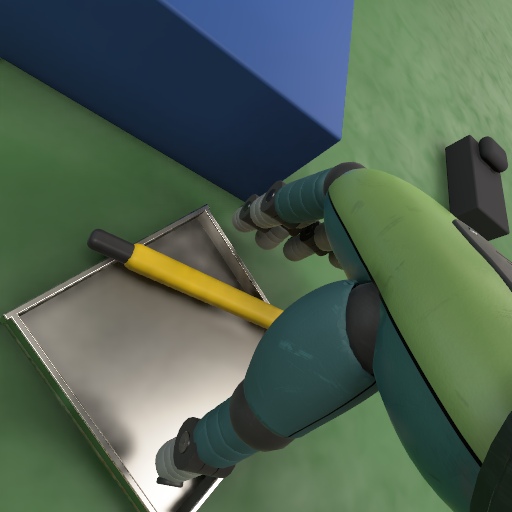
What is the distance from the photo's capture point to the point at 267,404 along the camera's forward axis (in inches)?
4.37

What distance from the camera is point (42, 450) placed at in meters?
0.162

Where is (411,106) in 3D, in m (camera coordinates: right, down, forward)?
(0.170, -0.163, 0.464)

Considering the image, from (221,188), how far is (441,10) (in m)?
0.585

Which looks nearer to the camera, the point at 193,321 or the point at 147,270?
the point at 147,270

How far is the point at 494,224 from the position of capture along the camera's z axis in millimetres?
428

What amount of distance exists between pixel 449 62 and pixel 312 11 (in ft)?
1.459

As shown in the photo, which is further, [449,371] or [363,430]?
[363,430]

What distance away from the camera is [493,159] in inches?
17.60

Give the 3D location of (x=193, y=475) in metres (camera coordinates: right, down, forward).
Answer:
(-0.022, 0.077, 0.149)

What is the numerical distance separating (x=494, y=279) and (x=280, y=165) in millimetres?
158

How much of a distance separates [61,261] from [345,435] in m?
0.188

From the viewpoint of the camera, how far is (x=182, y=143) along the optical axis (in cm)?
23.0

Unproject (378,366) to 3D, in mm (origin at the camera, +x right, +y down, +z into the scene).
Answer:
(26, 23, 89)

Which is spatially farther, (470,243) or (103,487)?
(103,487)

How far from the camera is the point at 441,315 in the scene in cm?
8.1

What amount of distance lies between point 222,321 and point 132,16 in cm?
14.4

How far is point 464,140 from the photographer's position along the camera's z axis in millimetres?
461

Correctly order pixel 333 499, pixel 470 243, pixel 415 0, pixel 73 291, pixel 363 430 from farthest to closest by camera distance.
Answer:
pixel 415 0
pixel 363 430
pixel 333 499
pixel 73 291
pixel 470 243

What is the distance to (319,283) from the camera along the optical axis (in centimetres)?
28.5

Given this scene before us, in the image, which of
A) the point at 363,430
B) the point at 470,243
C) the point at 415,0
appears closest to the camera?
the point at 470,243

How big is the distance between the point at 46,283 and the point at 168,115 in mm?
100

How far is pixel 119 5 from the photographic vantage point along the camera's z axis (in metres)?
0.168
